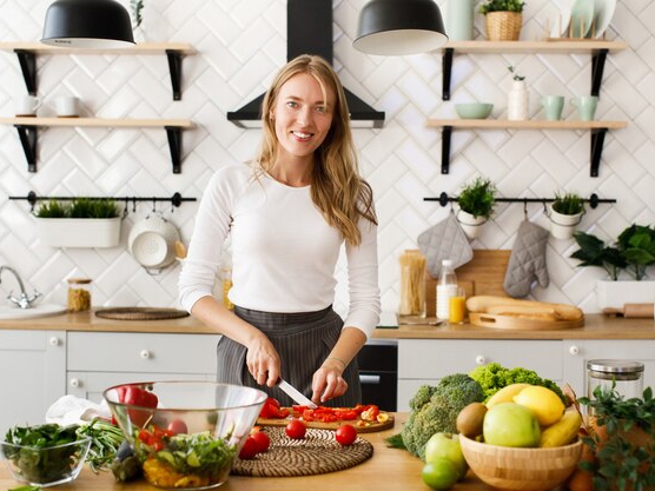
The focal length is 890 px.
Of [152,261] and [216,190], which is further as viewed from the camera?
[152,261]

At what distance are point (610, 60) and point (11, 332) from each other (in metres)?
2.85

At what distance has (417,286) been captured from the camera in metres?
3.95

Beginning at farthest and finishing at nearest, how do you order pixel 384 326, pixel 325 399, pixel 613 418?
pixel 384 326, pixel 325 399, pixel 613 418

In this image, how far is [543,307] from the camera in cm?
367

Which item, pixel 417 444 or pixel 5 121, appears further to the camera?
pixel 5 121

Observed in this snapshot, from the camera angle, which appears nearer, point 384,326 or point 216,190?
point 216,190

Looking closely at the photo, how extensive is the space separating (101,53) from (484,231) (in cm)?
194

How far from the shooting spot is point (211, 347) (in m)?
3.54

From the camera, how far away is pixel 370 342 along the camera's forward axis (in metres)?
3.51

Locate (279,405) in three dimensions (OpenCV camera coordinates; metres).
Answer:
(-0.12, 0.40, 2.22)

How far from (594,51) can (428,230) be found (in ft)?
3.56

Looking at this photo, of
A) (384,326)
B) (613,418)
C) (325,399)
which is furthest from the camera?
(384,326)

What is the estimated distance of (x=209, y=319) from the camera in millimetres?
2285

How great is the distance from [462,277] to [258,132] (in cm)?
114

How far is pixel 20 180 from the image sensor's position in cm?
416

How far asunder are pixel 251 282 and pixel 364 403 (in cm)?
124

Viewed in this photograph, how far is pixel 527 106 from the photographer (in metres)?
3.91

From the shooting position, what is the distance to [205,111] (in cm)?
409

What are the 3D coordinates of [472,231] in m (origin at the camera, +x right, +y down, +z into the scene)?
(0.65, -0.06, 3.97)

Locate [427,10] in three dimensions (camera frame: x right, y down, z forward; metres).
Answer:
(0.27, -0.64, 2.42)

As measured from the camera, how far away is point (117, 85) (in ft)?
13.5

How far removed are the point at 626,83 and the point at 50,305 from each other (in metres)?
2.81
